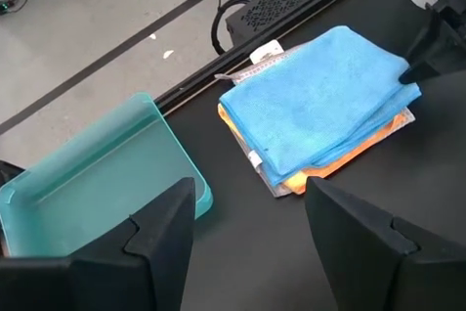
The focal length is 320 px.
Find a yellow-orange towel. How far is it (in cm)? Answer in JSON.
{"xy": [403, 118], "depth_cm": 40.3}
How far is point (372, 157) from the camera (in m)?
0.402
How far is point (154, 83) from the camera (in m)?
1.642
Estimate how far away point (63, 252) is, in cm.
44.2
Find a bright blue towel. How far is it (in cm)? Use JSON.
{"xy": [306, 111], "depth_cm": 40.3}
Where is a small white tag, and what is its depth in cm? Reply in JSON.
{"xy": [272, 48], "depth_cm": 49.4}
